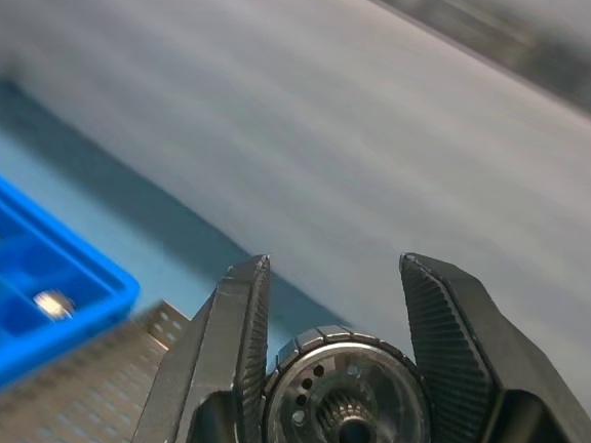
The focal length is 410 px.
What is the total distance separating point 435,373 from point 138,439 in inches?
2.17

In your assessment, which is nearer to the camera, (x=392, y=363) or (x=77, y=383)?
(x=392, y=363)

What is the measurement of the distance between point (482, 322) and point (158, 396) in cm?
5.4

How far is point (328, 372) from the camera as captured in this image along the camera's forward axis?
0.268 ft

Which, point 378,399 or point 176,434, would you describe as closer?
point 176,434

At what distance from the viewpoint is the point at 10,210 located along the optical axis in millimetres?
423

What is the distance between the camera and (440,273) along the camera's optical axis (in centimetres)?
8.2

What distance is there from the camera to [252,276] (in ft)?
0.277

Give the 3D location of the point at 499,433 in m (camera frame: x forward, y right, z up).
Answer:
(0.062, 0.031, -0.032)

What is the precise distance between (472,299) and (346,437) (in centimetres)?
3.6

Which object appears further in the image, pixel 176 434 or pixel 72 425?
pixel 72 425

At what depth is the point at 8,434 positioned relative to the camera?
26.9 centimetres

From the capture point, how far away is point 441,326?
77 millimetres

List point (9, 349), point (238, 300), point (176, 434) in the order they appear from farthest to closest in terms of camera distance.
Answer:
point (9, 349)
point (238, 300)
point (176, 434)

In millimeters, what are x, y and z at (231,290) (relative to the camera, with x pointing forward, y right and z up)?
(78, -12, -13)

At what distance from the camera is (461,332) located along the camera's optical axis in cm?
6.9

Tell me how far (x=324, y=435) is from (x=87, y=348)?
34.8 cm

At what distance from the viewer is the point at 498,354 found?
64mm

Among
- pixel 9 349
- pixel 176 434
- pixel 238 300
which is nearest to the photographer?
pixel 176 434

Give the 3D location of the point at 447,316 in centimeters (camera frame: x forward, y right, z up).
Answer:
(7.4, 2.8, -1.7)

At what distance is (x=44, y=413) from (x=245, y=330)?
30.9 cm

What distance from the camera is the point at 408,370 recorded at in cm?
8.0
